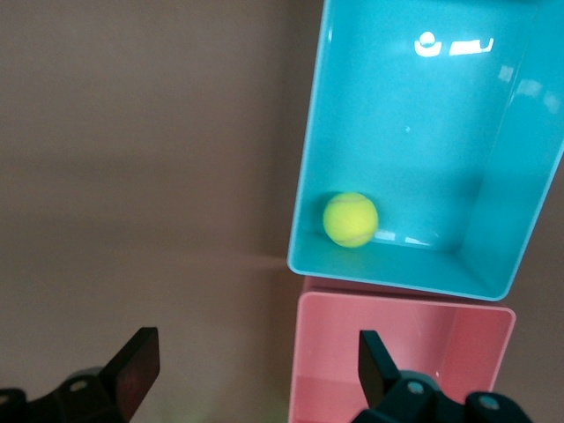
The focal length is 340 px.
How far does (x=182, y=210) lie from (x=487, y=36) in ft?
1.314

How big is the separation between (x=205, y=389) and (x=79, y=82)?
465mm

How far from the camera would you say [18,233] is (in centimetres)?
46.0

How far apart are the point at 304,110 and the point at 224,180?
0.128 m

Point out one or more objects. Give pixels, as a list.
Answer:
- bin [308,167]

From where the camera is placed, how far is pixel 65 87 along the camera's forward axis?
39.6 cm

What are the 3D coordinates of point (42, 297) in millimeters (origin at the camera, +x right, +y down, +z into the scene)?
(-351, 123, 491)

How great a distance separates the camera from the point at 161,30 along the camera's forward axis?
37.1cm

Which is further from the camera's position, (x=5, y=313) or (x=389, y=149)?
(x=5, y=313)

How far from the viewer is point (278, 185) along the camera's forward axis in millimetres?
422

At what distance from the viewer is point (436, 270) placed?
1.303 feet

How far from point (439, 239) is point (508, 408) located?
37.1 cm

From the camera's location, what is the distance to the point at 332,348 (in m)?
0.493

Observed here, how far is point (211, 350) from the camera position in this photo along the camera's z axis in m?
0.505

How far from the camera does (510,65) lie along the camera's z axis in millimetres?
367

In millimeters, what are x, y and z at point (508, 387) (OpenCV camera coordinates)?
(327, 255, 493)

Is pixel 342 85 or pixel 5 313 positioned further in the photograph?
pixel 5 313
